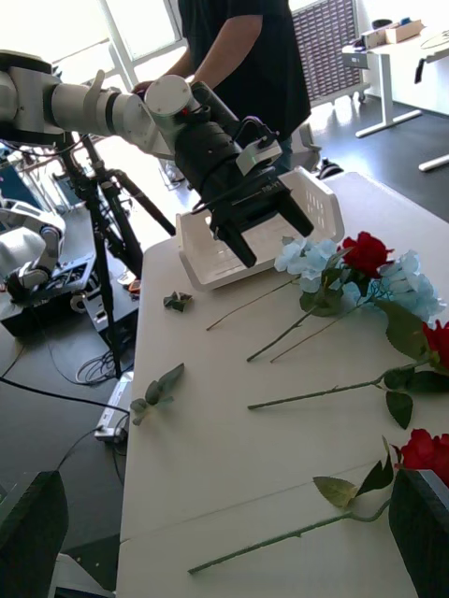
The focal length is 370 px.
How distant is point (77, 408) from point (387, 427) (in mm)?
1679

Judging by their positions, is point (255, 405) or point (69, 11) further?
point (69, 11)

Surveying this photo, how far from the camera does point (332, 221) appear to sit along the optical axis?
2.677ft

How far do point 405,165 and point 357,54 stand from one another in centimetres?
107.6

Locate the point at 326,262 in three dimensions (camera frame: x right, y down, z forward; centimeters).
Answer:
(19.1, -6.8, 65.6)

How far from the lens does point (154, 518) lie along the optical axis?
1.628ft

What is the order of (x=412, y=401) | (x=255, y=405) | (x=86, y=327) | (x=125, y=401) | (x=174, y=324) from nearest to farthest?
(x=412, y=401) → (x=255, y=405) → (x=174, y=324) → (x=125, y=401) → (x=86, y=327)

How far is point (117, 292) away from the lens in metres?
2.194

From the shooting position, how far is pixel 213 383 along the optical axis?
0.649 metres

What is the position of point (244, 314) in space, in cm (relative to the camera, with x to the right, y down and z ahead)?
(5.2, 2.9, 76.9)

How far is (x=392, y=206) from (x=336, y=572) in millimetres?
793

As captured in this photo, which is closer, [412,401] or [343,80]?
[412,401]

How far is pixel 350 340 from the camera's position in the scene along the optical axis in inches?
24.38

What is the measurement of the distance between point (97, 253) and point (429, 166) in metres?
2.363

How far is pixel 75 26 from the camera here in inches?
146.60

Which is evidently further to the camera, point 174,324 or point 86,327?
point 86,327

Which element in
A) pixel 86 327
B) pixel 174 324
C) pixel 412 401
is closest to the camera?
pixel 412 401

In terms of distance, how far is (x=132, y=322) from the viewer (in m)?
1.972

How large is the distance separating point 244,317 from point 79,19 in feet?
14.375

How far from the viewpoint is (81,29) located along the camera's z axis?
3741mm

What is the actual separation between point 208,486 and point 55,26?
472.1cm

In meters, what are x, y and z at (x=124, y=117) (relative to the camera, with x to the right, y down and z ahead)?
(-0.138, -0.266, 0.530)

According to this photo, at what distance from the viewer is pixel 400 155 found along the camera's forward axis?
2.864 meters
